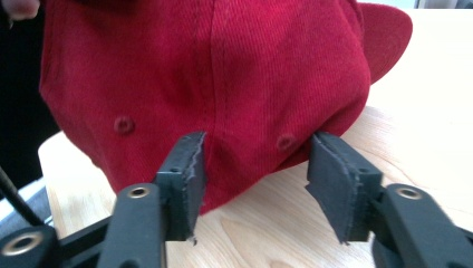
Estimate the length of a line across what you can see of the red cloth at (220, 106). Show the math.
Actual size ≈ 14.5 cm
Opposite edges: (49, 106), (364, 106)
Apparent size = 364 − 49 = 315 px
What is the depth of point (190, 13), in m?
0.10
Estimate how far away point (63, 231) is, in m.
0.24
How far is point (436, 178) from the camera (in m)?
0.19
